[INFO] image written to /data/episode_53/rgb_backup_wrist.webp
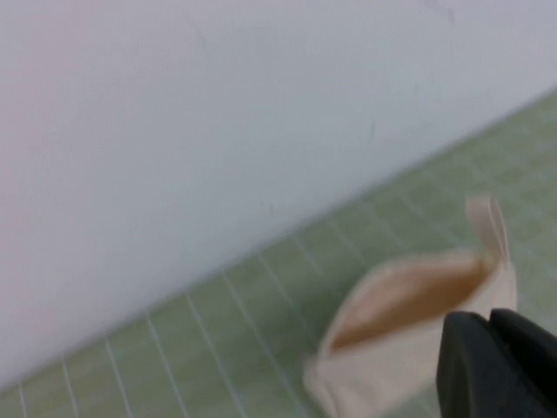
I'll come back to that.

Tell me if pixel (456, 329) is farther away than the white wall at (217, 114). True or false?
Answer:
False
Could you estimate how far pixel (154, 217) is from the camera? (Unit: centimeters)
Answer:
53.9
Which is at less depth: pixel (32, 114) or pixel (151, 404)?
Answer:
pixel (32, 114)
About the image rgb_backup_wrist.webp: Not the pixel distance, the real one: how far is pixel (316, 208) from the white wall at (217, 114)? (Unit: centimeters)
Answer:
20.6
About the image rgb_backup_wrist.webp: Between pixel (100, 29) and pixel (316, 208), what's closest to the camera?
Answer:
pixel (100, 29)
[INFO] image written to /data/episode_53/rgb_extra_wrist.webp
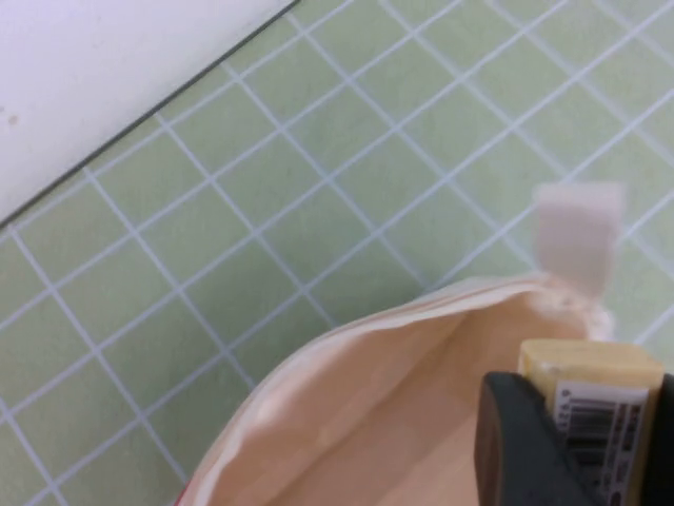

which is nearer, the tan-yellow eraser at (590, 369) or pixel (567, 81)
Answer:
tan-yellow eraser at (590, 369)
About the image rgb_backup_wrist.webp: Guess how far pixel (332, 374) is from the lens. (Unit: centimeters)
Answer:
41.6
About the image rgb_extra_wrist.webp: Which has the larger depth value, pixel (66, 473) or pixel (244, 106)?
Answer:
pixel (244, 106)
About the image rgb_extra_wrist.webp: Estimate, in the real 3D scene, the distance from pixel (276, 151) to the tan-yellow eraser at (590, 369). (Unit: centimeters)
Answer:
28.3
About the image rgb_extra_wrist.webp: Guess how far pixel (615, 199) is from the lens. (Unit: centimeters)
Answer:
34.1
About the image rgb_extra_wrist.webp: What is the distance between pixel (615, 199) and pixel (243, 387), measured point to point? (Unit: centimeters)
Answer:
21.8
